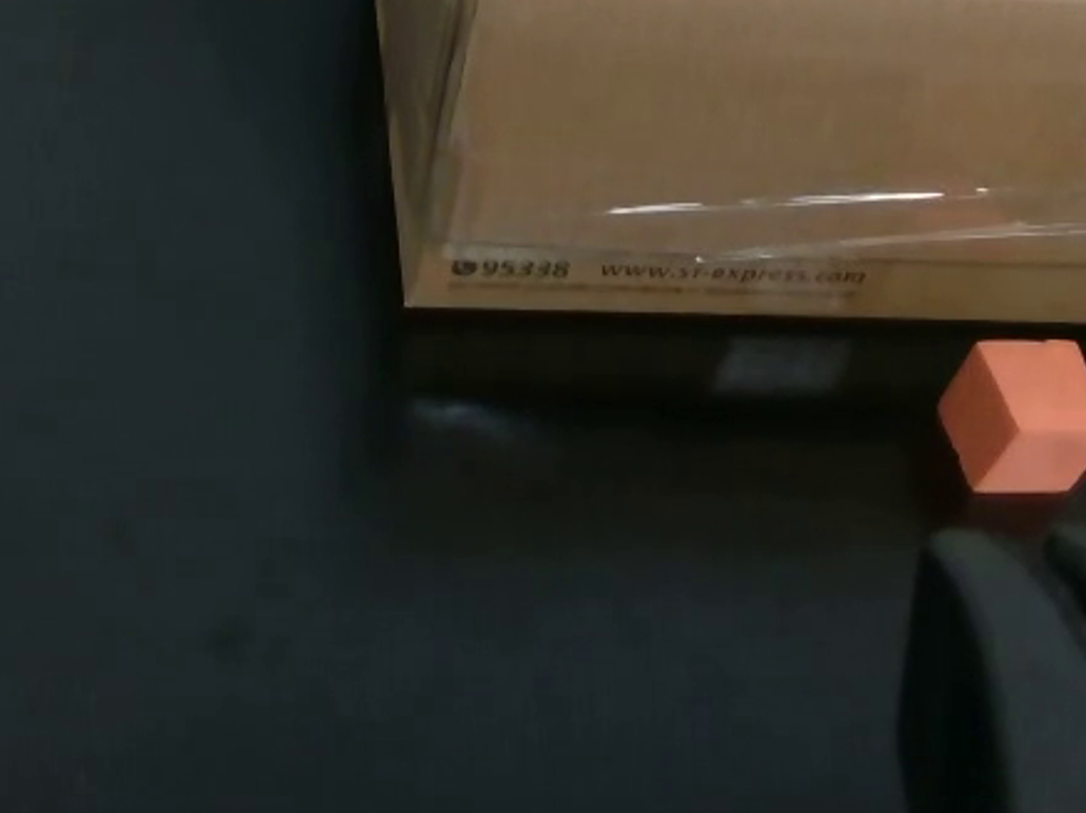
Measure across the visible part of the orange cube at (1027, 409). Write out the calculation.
Actual span ≈ 5.2 cm
Opposite edges: (1027, 340), (1027, 494)
Span in the image = 494 − 340 = 154 px
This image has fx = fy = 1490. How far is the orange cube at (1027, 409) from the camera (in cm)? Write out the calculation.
Distance from the camera = focal length × actual span ÷ span in the image = 1490 × 5.2 ÷ 154 = 50.3 cm
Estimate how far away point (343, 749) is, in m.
0.407
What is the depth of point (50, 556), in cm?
43.4
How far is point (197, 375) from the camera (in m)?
0.487
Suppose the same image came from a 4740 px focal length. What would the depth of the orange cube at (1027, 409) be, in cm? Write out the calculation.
Distance from the camera = focal length × actual span ÷ span in the image = 4740 × 5.2 ÷ 154 = 160.1 cm
